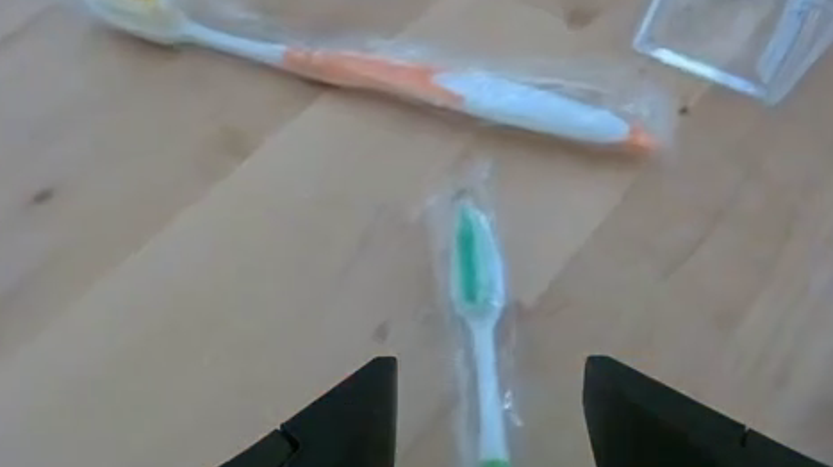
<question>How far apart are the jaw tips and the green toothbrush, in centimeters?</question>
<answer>~5.1 cm</answer>
